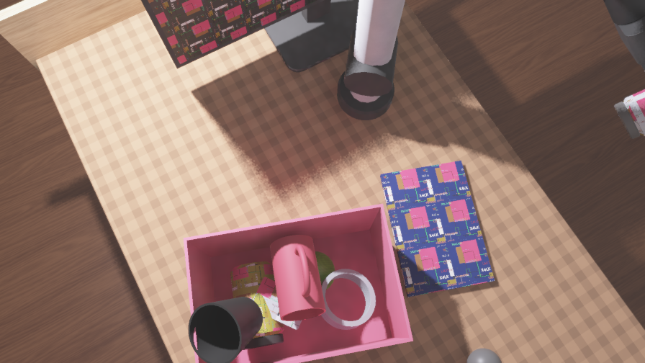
1. So how far is the surface at (204, 47) from the cup near (224, 328)?
~498 mm.
2. Check if the book near (435, 229) is closer to camera than the cup near (224, 328). Reply YES or NO.
NO.
3. How far off is the surface at (346, 27) from whoever took this picture?
~1023 mm.
4. How far is the jar near (633, 114) to the mug near (296, 280)?
~626 mm.
